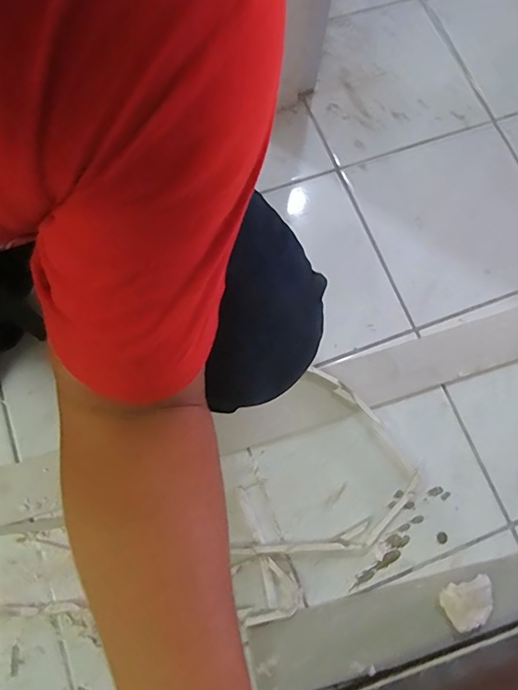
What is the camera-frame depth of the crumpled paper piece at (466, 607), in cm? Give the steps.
Opposite edges: (439, 604), (492, 588)
Actual size parallel to the image plane ≈ 7.0 cm
Apparent size = √((492 - 439)² + (604 - 588)²) = 55 px
Focal length ≈ 470 px
Depth = focal length × actual size / apparent size = 470 × 7.0 / 55 = 59.8 cm
